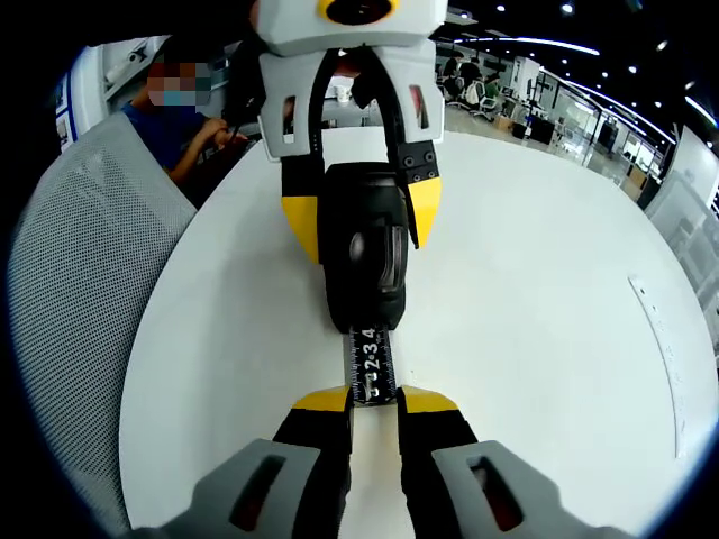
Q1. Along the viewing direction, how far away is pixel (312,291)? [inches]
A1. 6.6 inches

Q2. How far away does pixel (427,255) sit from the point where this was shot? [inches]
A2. 7.6 inches

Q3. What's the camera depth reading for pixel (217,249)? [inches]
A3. 7.8 inches

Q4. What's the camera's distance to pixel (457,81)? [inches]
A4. 134.4 inches

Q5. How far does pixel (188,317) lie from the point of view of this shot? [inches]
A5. 5.9 inches

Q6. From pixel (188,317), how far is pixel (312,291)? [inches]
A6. 4.3 inches

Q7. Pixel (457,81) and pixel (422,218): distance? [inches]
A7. 214.2 inches

